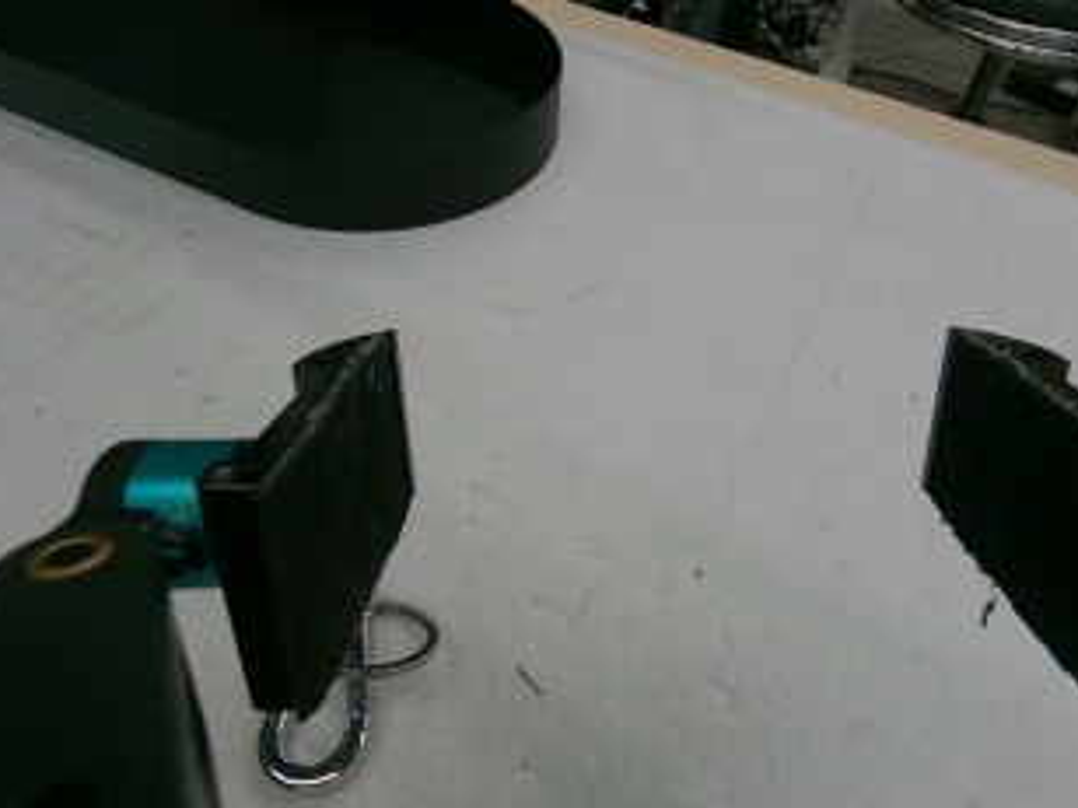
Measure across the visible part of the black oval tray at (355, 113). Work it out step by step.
Real size ≈ 21.2 cm
Edges: (22, 115), (554, 115)
Apparent size = 554 − 22 = 532 px
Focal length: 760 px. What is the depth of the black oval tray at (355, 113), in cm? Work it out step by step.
Distance from the camera = focal length × real size ÷ apparent size = 760 × 21.2 ÷ 532 = 30.3 cm
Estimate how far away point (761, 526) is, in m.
0.209
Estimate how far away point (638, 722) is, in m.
0.172
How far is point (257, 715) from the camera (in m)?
0.166
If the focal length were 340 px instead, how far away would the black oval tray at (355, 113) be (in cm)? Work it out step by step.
Distance from the camera = focal length × real size ÷ apparent size = 340 × 21.2 ÷ 532 = 13.5 cm
